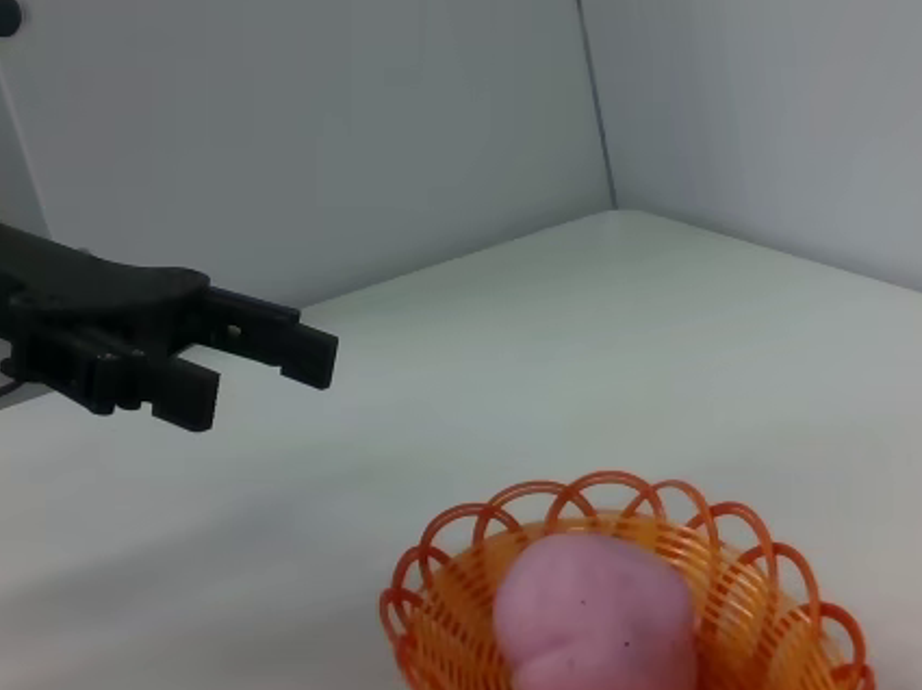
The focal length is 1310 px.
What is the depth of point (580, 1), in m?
0.937
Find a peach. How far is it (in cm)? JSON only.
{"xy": [593, 656], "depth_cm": 37.4}
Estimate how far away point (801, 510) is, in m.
0.506
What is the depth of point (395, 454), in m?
0.636
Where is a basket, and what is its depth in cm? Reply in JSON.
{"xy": [784, 643], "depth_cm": 39.4}
